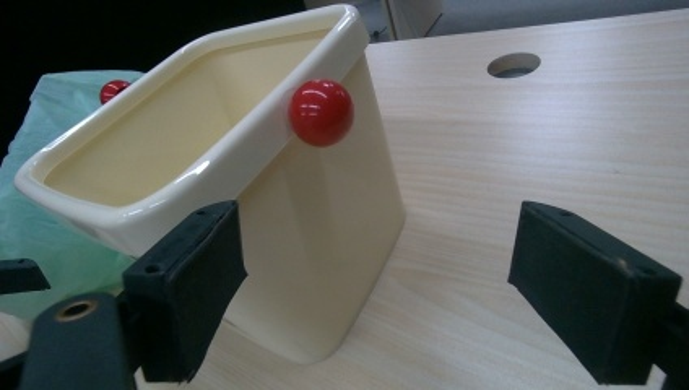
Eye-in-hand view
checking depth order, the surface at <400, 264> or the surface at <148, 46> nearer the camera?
the surface at <400, 264>
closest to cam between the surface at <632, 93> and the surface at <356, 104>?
the surface at <356, 104>
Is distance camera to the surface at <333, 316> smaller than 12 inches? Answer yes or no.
yes
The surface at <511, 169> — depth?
about 10.5 inches
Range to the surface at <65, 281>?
about 11.6 inches
